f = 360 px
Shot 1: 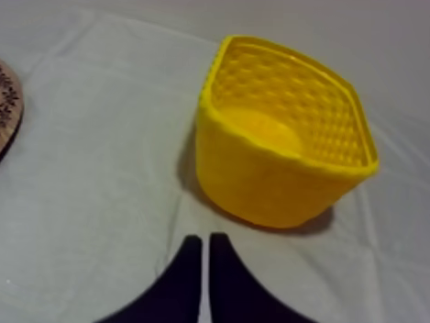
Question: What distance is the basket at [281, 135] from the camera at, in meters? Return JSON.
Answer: {"estimate_m": 0.478}

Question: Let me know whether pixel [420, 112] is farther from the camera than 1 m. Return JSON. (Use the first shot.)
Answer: {"estimate": false}

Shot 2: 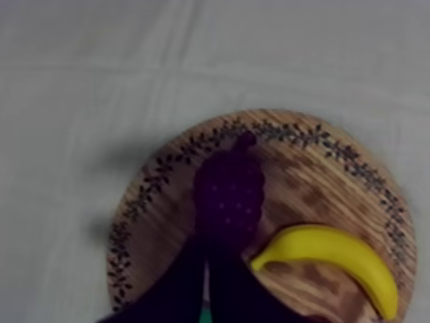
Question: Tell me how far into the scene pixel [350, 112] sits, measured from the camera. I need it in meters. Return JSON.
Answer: {"estimate_m": 0.351}

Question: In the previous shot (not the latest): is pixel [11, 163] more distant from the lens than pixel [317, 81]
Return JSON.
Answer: {"estimate": false}

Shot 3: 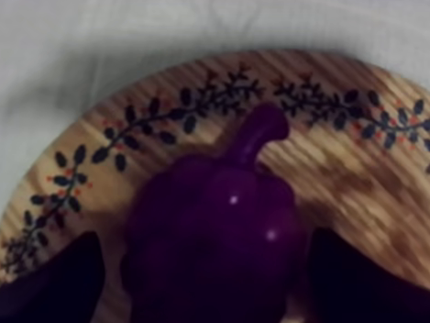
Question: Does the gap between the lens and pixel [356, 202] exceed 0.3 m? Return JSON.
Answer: {"estimate": false}

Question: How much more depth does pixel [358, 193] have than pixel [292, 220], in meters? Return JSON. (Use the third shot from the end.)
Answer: {"estimate_m": 0.100}

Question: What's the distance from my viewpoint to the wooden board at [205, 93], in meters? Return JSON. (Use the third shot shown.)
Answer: {"estimate_m": 0.144}

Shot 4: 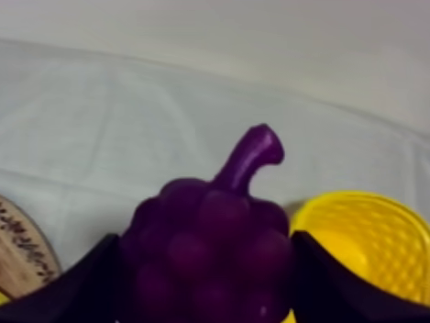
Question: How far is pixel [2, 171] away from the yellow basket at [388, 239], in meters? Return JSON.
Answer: {"estimate_m": 0.473}

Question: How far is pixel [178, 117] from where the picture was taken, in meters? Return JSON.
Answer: {"estimate_m": 0.454}

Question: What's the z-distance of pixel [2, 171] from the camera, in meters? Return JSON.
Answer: {"estimate_m": 0.390}

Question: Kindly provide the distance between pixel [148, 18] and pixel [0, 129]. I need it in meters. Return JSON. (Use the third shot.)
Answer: {"estimate_m": 0.093}

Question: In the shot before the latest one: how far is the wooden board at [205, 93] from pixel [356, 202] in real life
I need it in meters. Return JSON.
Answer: {"estimate_m": 0.079}

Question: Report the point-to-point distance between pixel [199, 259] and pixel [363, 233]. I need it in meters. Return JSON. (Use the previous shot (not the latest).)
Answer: {"estimate_m": 0.084}

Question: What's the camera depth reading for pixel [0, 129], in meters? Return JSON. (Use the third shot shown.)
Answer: {"estimate_m": 0.158}

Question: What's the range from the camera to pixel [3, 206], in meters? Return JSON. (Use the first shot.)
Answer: {"estimate_m": 0.281}

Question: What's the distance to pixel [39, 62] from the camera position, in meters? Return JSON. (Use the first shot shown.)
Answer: {"estimate_m": 0.446}

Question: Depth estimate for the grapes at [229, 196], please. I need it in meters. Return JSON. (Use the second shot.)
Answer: {"estimate_m": 0.296}

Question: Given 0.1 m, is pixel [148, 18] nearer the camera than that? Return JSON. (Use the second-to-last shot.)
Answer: {"estimate": false}

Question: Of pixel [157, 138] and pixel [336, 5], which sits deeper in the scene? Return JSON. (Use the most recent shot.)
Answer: {"estimate": "pixel [157, 138]"}

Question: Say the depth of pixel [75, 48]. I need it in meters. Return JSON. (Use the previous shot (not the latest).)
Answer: {"estimate_m": 0.157}

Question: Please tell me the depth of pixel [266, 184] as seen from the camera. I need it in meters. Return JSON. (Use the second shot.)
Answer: {"estimate_m": 0.342}

